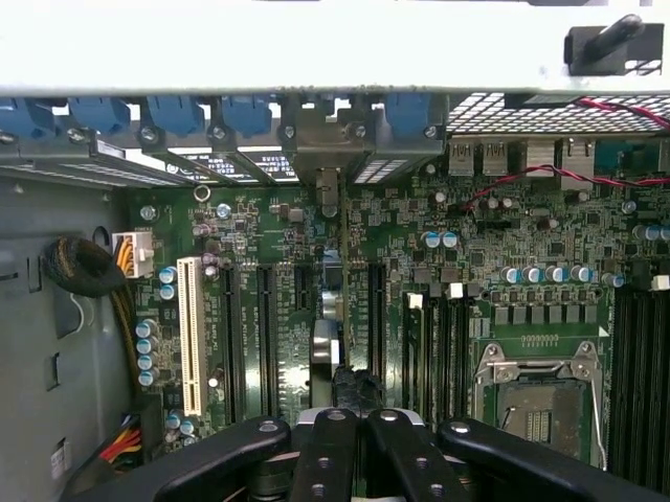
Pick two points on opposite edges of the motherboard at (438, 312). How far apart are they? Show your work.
Physical size ≈ 27.5 cm
Endpoints: (136, 300), (615, 319)
Apparent size = √((615 - 136)² + (319 - 300)²) = 479 px
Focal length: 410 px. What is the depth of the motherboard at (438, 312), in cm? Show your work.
Depth = focal length · physical size / apparent size = 410 · 27.5 / 479 = 23.5 cm
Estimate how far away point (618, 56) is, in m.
0.08
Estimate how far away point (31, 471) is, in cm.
16.0
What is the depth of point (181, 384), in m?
0.23
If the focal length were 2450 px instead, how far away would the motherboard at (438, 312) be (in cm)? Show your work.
Depth = focal length · physical size / apparent size = 2450 · 27.5 / 479 = 140.7 cm
